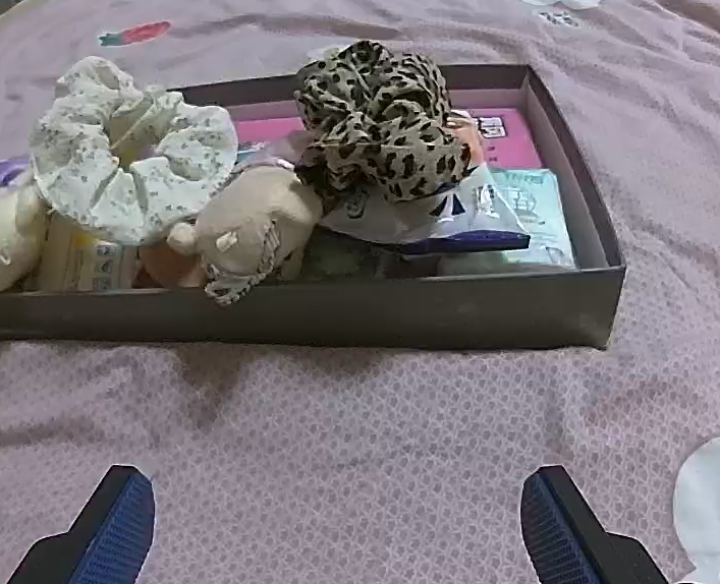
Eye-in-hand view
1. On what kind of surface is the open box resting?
The box is resting on a pinkish, patterned fabric that resembles bedding.
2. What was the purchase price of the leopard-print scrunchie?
The price cannot be determined from the photo.
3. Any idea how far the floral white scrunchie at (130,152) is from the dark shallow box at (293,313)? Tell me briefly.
About 10 cm, straight-line.
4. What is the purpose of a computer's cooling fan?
A cooling fan moves air through a computer to carry heat away from its components.
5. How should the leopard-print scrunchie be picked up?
Pinch its fabric gently and lift.
